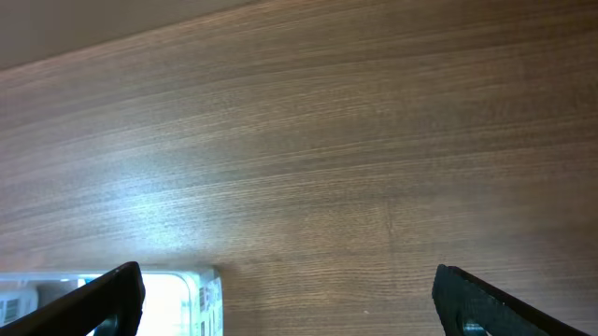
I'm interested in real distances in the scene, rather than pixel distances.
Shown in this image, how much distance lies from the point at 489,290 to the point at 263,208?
0.989 feet

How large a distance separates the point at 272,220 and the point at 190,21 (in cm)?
29.7

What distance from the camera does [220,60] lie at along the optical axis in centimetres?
40.2

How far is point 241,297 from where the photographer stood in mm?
350

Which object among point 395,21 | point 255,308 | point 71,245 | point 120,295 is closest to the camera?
point 120,295

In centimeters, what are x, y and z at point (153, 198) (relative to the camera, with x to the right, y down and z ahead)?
(-18.3, 4.0, 38.7)

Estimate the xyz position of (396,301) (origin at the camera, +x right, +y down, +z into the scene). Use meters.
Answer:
(0.107, 0.144, 0.321)

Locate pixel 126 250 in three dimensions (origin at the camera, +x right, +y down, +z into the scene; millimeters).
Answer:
(-216, 107, 383)

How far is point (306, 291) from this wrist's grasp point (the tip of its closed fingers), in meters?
0.266

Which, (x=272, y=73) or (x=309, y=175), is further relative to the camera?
(x=272, y=73)

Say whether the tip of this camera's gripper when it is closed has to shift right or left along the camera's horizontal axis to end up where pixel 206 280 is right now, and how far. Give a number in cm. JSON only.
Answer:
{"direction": "left", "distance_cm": 9.5}

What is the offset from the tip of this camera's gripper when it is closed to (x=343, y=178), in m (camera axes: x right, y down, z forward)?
(0.055, -0.021, 0.256)

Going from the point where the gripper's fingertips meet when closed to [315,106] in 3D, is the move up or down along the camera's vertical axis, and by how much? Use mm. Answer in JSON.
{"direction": "up", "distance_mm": 108}

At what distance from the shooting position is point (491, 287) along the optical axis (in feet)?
0.246

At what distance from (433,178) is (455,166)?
0.091 ft

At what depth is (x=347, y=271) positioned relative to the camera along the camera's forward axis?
0.335 m

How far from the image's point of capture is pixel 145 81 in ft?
1.366

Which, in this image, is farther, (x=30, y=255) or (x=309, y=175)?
(x=30, y=255)

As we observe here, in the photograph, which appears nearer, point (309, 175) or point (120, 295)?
point (120, 295)

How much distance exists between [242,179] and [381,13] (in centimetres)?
26.8

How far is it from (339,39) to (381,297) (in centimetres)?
30.6

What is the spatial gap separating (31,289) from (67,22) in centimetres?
35.5

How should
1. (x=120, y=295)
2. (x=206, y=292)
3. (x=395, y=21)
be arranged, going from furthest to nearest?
1. (x=395, y=21)
2. (x=206, y=292)
3. (x=120, y=295)

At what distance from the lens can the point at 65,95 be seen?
1.431 feet

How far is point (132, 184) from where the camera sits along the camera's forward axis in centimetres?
39.6

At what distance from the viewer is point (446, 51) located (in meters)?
0.353

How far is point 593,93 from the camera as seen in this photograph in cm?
32.0
